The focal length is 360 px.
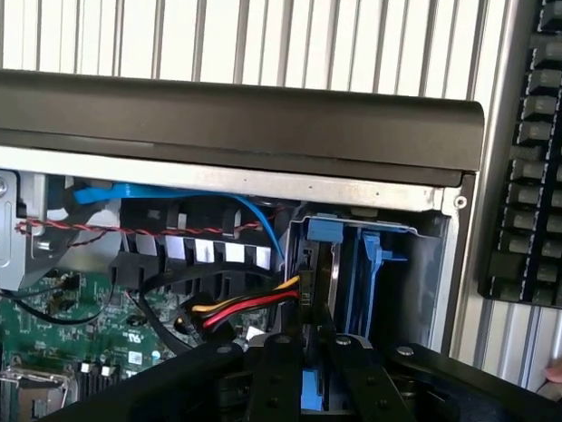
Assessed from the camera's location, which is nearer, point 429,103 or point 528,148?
point 429,103

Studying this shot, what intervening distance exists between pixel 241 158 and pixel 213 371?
0.090 metres

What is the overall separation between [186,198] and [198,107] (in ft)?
0.275

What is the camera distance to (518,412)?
0.243 ft

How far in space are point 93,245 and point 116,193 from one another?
202 millimetres

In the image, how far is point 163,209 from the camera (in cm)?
23.3

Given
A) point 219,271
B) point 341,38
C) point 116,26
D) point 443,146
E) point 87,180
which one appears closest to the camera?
point 443,146

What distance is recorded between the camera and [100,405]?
0.076m

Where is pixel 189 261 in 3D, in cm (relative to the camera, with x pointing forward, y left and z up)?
(24.2, 6.2, -3.5)

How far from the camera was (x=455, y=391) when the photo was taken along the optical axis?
89 mm

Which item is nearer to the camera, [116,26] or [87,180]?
[87,180]

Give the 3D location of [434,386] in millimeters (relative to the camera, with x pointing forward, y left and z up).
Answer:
(95, -41, -47)

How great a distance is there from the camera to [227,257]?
23.4 centimetres

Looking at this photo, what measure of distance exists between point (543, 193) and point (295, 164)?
22.9 centimetres

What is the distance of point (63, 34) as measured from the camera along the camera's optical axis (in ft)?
1.126

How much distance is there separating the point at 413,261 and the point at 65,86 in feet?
0.638

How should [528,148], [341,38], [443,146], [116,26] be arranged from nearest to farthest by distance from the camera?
1. [443,146]
2. [528,148]
3. [341,38]
4. [116,26]

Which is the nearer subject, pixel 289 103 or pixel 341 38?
pixel 289 103

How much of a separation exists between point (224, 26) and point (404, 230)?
0.854 feet

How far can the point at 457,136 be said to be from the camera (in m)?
0.144

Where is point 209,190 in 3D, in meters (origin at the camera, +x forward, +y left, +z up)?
(0.159, 0.032, 0.009)

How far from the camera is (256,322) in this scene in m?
0.261

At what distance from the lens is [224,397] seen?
0.316ft
